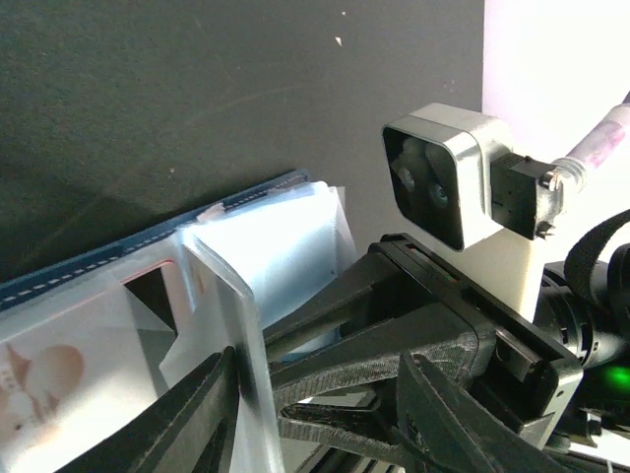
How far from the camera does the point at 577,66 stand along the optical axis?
0.606 metres

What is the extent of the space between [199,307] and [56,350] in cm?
3.7

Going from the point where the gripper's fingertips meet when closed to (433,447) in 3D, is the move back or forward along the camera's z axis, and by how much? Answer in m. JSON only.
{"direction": "back", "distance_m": 0.025}

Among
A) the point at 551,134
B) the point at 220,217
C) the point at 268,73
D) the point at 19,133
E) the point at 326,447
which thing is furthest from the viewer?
the point at 551,134

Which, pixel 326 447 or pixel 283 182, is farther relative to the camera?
pixel 326 447

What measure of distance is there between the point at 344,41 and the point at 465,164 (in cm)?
14.1

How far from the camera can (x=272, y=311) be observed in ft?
0.513

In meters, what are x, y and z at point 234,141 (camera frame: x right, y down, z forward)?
(-0.031, -0.037, 0.146)

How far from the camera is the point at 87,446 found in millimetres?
102

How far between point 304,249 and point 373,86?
0.144 metres

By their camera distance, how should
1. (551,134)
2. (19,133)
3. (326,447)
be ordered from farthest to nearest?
(551,134)
(326,447)
(19,133)

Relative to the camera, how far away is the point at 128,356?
0.108 m

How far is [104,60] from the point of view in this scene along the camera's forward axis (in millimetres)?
102

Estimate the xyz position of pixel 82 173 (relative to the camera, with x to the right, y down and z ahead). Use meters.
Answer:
(-0.060, -0.017, 0.099)

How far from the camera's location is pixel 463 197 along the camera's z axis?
116mm

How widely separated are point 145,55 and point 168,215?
47mm

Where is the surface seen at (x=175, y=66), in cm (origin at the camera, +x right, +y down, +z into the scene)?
(-4.4, -5.5, 12.2)

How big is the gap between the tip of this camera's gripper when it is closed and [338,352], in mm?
31

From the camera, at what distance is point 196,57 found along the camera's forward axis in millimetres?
128

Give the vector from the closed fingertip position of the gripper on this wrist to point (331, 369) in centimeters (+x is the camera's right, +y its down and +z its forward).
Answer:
(0.4, 0.7, 2.5)

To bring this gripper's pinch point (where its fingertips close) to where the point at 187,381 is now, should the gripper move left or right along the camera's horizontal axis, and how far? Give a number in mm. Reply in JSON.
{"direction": "left", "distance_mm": 25}

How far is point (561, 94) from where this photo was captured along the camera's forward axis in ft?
2.036

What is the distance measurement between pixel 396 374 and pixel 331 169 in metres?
0.120

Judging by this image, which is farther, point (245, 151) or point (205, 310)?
point (245, 151)

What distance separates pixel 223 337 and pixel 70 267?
4.2cm

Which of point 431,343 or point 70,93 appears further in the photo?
point 431,343

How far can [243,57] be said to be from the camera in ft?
0.484
